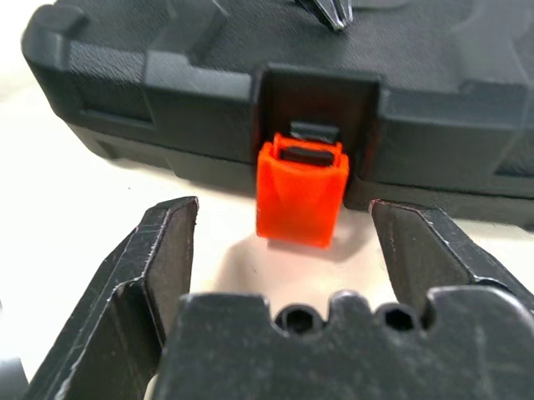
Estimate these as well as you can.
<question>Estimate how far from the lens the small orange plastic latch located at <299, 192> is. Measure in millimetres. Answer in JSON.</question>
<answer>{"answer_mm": 100}</answer>
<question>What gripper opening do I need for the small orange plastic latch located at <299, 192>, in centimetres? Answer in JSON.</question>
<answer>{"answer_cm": 2.7}</answer>
